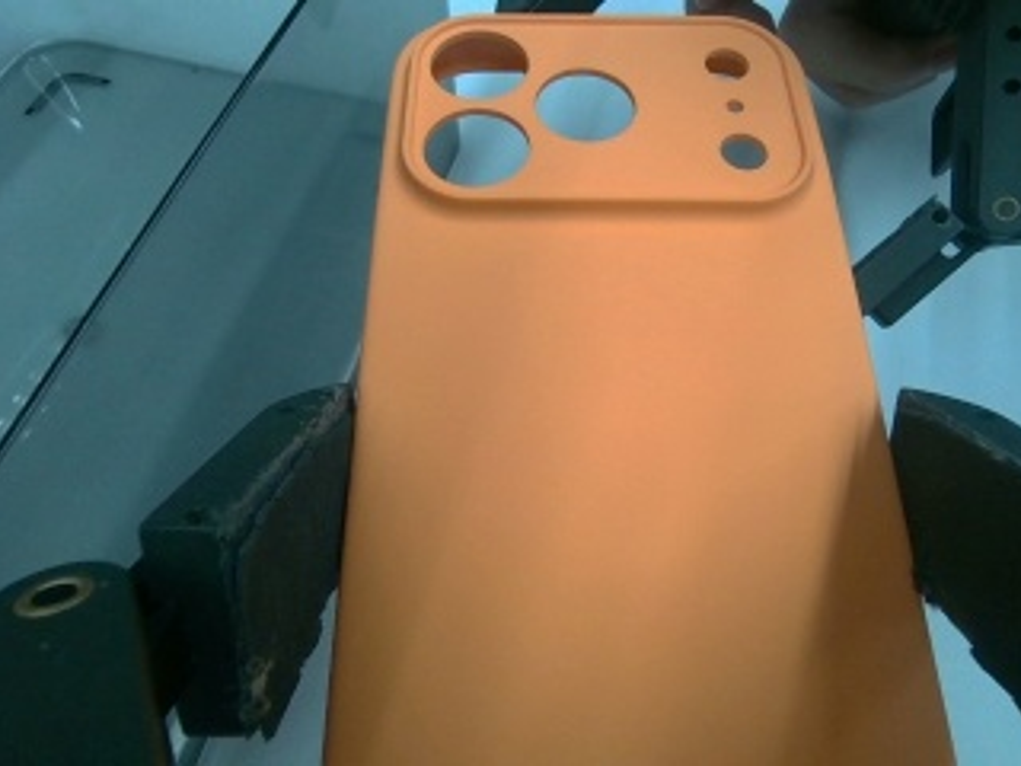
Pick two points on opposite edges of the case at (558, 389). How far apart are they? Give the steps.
True span ≈ 6.8 cm
Endpoints: (358, 389), (875, 389)
Span in the image = 875 - 358 = 517 px
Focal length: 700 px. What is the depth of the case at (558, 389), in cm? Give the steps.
Distance from the camera = focal length · true span / span in the image = 700 · 6.8 / 517 = 9.2 cm
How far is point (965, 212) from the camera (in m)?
0.137
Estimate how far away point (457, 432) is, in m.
0.087
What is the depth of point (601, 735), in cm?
7.5
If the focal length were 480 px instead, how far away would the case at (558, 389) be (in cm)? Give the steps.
Distance from the camera = focal length · true span / span in the image = 480 · 6.8 / 517 = 6.3 cm
